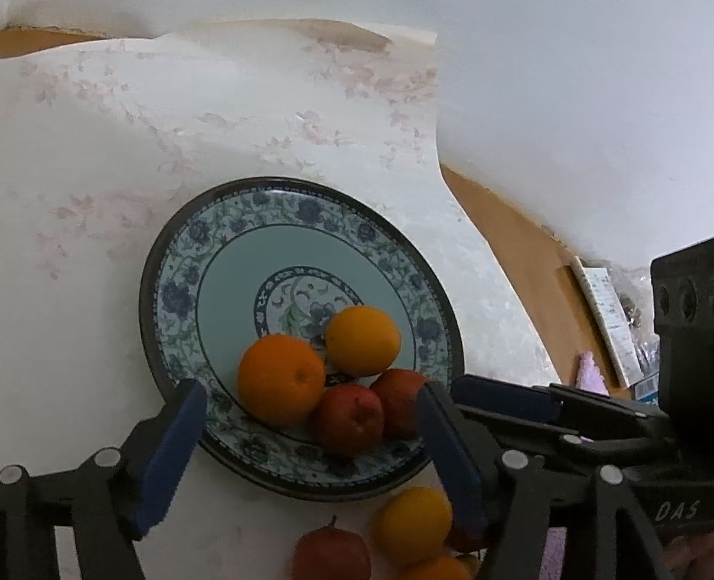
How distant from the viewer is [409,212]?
0.30 metres

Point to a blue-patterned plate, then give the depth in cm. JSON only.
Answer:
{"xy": [265, 266], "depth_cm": 18.7}

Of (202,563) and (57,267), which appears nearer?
(202,563)

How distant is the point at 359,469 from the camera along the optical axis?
14.9cm

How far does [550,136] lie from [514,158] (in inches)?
2.17

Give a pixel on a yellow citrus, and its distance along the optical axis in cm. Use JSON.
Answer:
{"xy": [362, 341], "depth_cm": 16.1}

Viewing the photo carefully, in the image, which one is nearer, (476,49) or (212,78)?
(212,78)

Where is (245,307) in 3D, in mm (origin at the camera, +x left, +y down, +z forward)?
(53, 8, 169)

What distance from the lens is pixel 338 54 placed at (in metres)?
0.28

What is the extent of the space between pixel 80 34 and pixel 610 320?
781mm

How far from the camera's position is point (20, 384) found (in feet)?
0.31

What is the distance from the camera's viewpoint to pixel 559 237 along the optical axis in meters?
0.50

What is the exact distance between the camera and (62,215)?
0.14m

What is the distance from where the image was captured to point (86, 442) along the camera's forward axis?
0.10 m

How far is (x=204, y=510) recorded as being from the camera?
11.5cm

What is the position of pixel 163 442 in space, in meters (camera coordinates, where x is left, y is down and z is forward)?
(0.045, 0.036, 0.072)

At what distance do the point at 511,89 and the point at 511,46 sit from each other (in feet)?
0.17

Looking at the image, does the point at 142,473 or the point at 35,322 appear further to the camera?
the point at 35,322

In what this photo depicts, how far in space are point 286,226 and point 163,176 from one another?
82 millimetres
